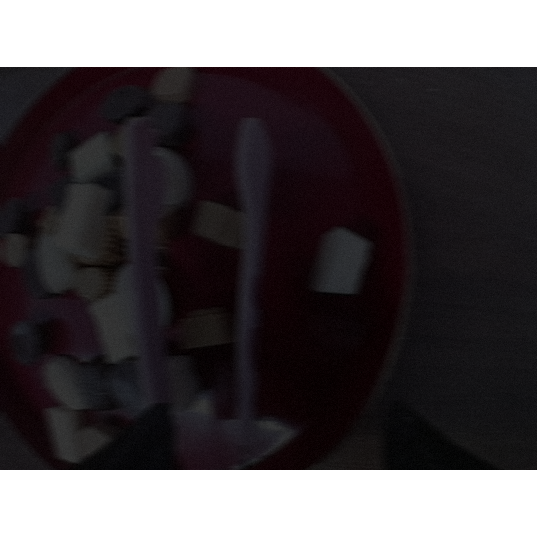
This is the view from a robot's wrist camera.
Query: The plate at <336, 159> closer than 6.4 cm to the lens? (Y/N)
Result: N
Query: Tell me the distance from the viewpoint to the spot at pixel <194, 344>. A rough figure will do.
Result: Depth: 12 cm.
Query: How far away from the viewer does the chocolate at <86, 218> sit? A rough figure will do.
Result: 12 cm or so.
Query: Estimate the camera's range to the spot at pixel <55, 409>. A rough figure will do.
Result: 13 cm, roughly.
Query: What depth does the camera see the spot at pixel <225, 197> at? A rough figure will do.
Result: Maybe 15 cm.
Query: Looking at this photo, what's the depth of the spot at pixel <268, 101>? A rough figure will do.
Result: That's 15 cm.
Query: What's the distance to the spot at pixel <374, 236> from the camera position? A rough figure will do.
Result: Close to 13 cm.
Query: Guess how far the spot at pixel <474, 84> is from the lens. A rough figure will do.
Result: The camera is 14 cm from the spot at pixel <474, 84>.
